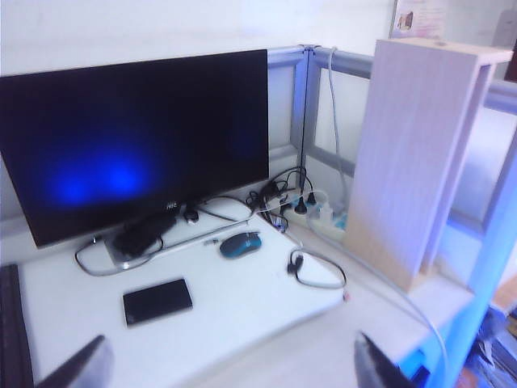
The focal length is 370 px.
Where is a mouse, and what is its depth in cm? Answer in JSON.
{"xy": [245, 242], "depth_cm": 82.4}
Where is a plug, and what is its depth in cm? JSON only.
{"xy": [300, 209], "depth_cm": 103.5}
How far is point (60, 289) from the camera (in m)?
0.725
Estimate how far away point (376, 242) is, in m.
0.839
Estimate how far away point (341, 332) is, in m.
0.717
